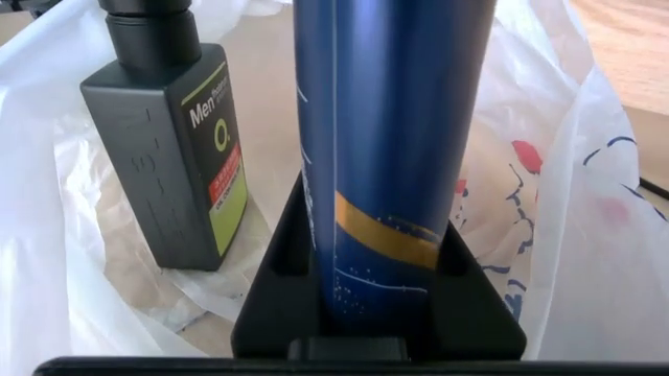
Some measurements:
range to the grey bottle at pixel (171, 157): 4.9 inches.
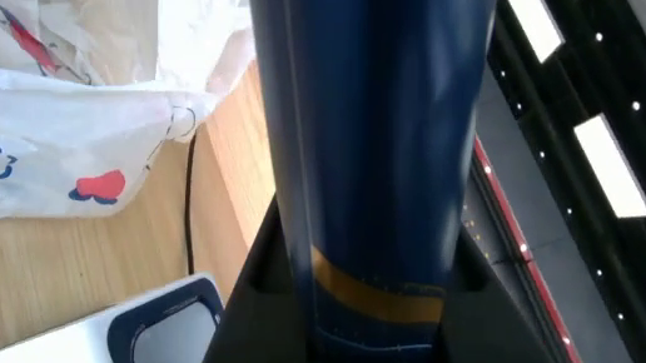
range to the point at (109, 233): 11.2 inches.
